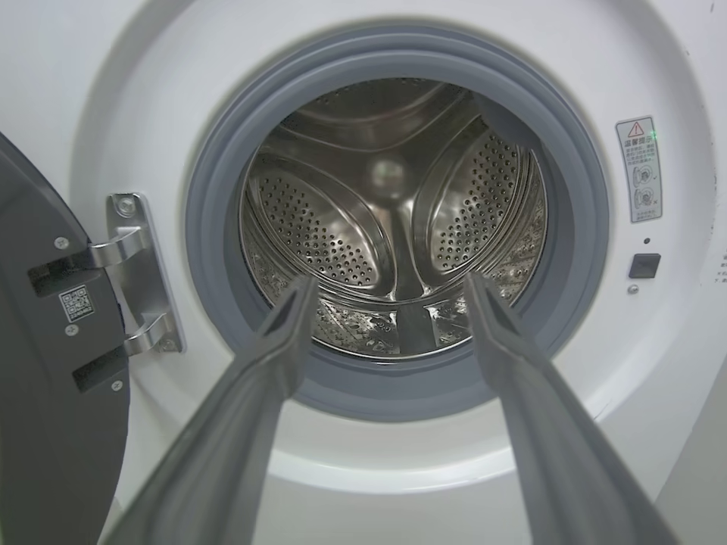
[request] The surface at x=279, y=496 vs the surface at x=131, y=343: is the first one farther from the camera?
[reply] Yes
[request] depth from camera for the surface at x=458, y=371
Use m.
[reply] 0.385 m
[request] Between the surface at x=118, y=203 and the surface at x=458, y=371, what's the distance? Use m.
[reply] 0.333 m
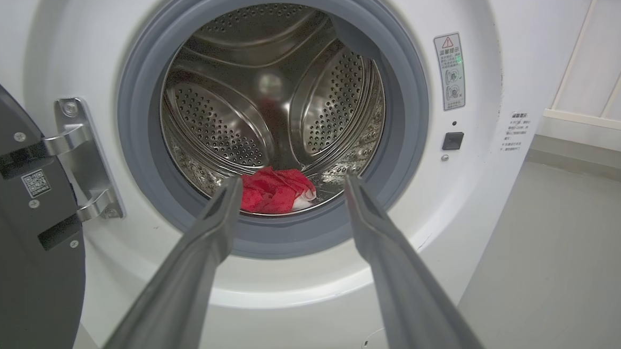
[request] The surface at x=371, y=101 vs the surface at x=379, y=32: is the first one farther from the camera?
[reply] Yes
[request] depth from camera for the surface at x=17, y=182
Use m.
[reply] 0.193 m
[request] Between the surface at x=371, y=101 and the surface at x=98, y=155, what's the distance? Use m.
[reply] 0.561 m
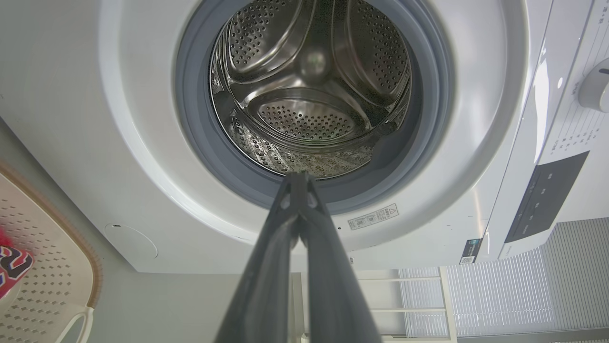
[request] The surface at x=463, y=127 vs the surface at x=184, y=135: is the first one farther from the camera?
[reply] No
[request] depth from camera for the surface at x=96, y=133
Use m.
[reply] 0.323 m
[request] Between the surface at x=461, y=198 and the surface at x=96, y=133, what's the distance? Use m.
[reply] 0.520 m
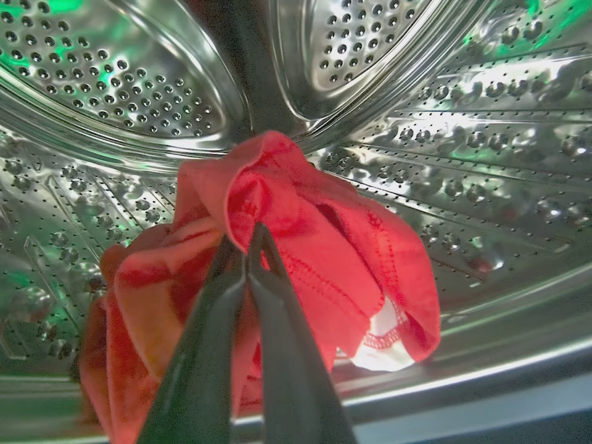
[request] The surface at x=313, y=64 vs the surface at x=494, y=419: is the first one farther from the camera?
[reply] Yes
[request] depth from camera for the surface at x=557, y=400
Use m.
[reply] 0.130 m
[request] Between the surface at x=383, y=47 and the surface at x=494, y=419, what's the distance? Use m.
[reply] 0.321 m
